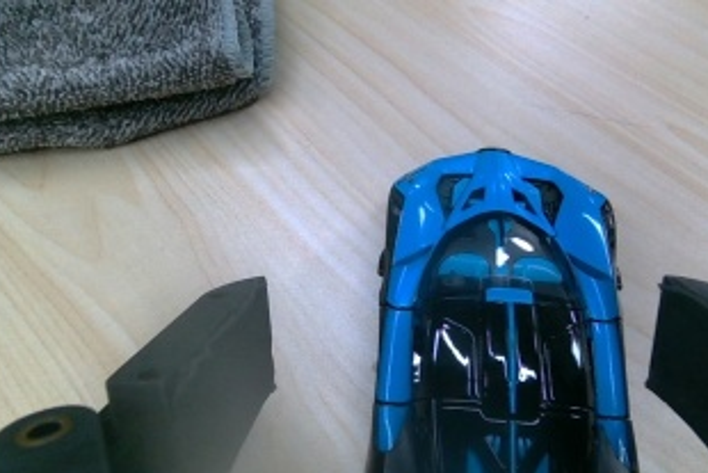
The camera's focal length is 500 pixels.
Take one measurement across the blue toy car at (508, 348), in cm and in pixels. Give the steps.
Physical size: about 6.1 cm
Endpoints: (380, 348), (622, 348)
Size in pixels = 622 - 380 = 242 px
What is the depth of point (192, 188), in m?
0.178
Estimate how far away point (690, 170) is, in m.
0.180
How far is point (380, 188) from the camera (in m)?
0.177
